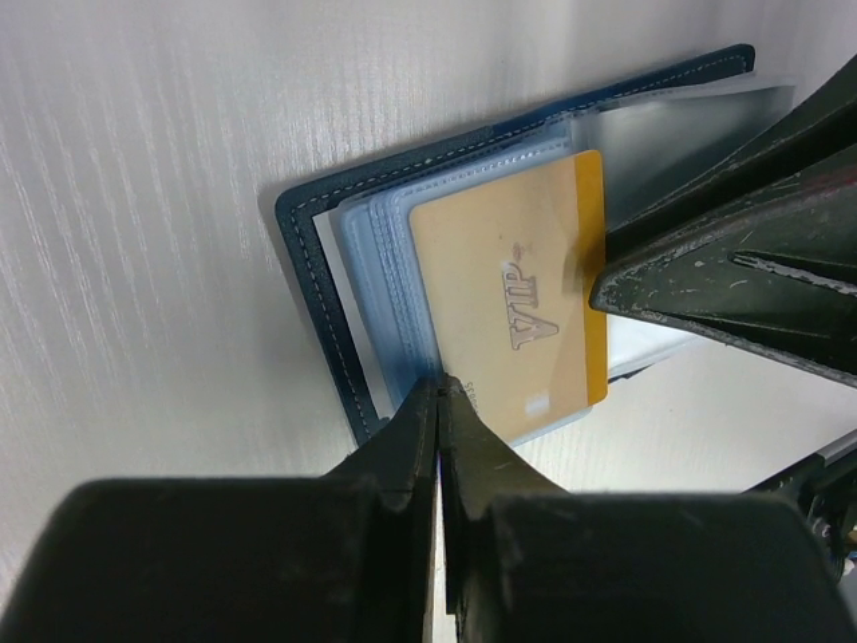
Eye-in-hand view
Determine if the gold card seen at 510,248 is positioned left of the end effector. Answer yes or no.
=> no
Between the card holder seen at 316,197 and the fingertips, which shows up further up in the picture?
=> the card holder seen at 316,197
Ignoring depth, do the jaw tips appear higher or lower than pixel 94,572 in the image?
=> higher
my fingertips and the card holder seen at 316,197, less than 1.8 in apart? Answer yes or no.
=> no
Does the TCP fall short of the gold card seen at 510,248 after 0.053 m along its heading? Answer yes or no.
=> no
